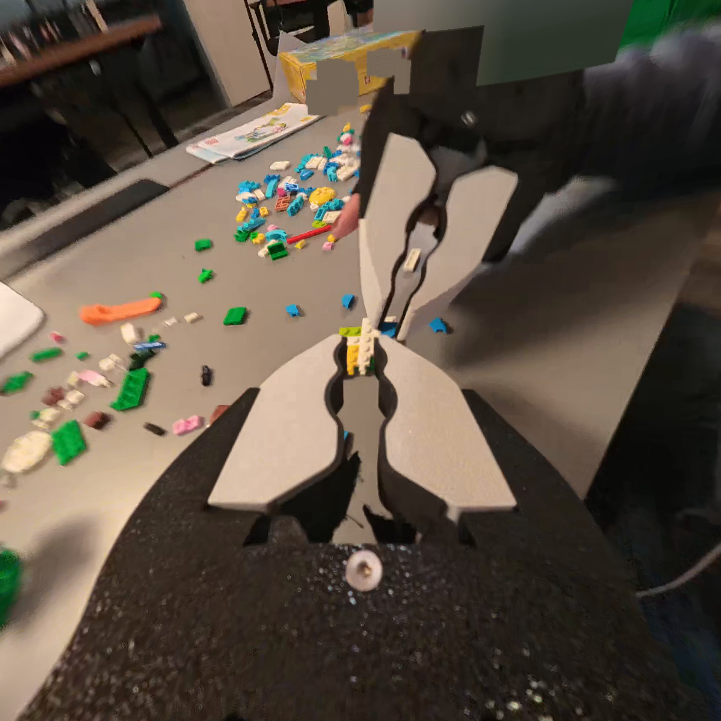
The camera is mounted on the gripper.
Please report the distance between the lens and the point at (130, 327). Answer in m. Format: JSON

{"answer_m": 0.261}

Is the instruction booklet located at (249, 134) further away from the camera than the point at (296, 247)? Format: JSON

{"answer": true}

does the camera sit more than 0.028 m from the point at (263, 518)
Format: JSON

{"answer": true}

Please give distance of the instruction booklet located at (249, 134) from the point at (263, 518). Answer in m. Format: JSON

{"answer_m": 0.641}

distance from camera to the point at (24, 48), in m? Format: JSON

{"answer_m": 1.100}

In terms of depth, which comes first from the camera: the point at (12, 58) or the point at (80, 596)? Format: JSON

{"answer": "point at (80, 596)"}

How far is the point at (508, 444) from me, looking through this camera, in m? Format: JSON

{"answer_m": 0.077}

